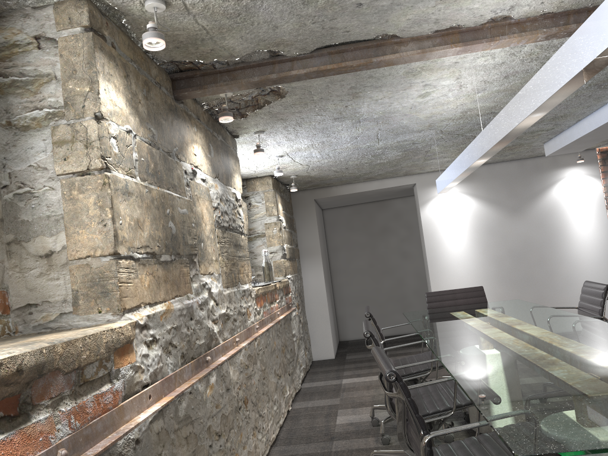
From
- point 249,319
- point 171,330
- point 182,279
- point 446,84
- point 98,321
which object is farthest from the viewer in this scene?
point 249,319

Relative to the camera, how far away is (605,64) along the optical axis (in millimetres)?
1474

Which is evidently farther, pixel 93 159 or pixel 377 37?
pixel 377 37

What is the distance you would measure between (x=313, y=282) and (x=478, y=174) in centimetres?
244

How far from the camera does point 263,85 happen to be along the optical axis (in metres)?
2.53

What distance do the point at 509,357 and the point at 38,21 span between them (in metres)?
2.12

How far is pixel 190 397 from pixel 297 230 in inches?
183

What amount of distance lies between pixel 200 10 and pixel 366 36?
771mm

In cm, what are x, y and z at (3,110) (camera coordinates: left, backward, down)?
(99, -174, -39)

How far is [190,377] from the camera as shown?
2.10 meters

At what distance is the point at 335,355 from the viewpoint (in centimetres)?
673

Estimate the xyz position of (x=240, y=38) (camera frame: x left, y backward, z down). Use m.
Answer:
(0.27, -2.20, -0.79)

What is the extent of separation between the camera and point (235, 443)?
2.70 meters

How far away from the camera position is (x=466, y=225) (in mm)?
6480

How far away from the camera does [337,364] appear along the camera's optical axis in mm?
6164

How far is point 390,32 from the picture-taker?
2.32 meters

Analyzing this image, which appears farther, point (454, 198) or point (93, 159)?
point (454, 198)

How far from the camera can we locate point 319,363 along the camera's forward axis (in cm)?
639

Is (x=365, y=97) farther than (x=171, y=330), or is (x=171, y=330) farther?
(x=365, y=97)

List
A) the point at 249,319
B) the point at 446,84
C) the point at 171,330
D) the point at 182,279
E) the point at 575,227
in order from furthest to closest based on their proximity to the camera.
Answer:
1. the point at 575,227
2. the point at 249,319
3. the point at 446,84
4. the point at 182,279
5. the point at 171,330

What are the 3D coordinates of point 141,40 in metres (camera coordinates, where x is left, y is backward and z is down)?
(0.65, -2.10, -0.75)

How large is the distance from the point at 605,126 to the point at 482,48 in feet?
8.51

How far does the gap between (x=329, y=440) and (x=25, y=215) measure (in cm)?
257
